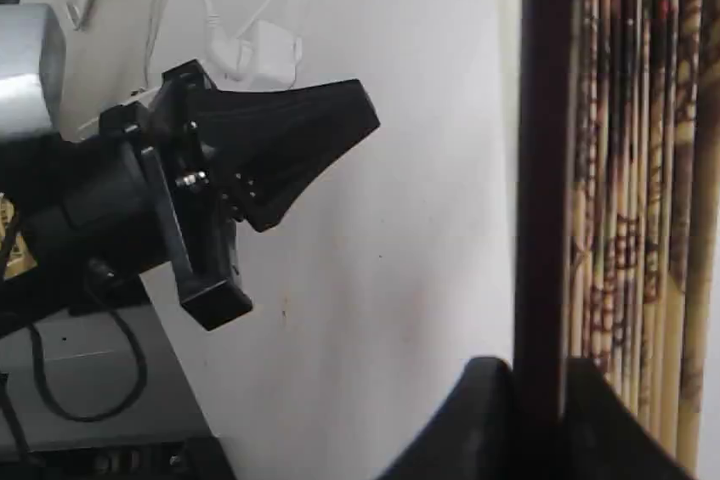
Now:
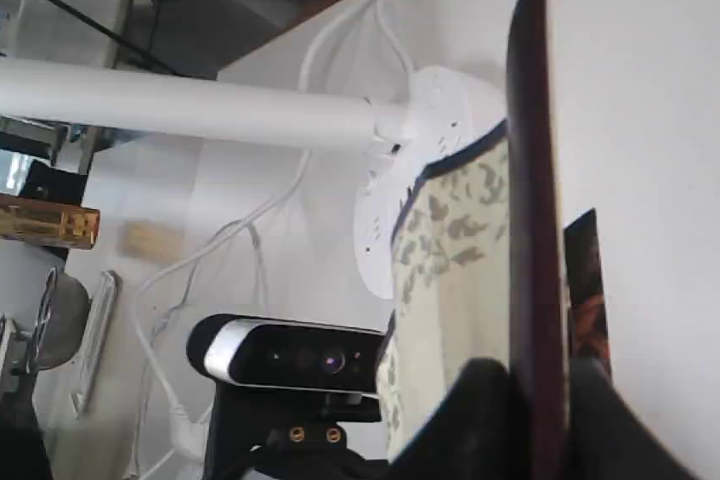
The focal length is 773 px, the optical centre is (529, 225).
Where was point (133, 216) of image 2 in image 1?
out of view
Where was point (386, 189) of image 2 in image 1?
out of view
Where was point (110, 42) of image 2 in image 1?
out of view
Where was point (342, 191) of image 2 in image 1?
out of view
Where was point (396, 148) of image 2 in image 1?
out of view
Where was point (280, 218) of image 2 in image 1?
out of view
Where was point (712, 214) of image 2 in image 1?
out of view
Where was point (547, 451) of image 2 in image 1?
on the gripper
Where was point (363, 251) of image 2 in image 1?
out of view
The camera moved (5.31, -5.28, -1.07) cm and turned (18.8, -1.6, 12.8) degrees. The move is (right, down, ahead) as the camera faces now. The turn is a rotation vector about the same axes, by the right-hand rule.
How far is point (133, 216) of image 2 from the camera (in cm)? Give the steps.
Same point in image 1: out of view, so can't triangulate
Estimated depth ~ 136.4 cm
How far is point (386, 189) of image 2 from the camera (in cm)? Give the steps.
Same point in image 1: out of view, so can't triangulate
Estimated depth ~ 46.8 cm
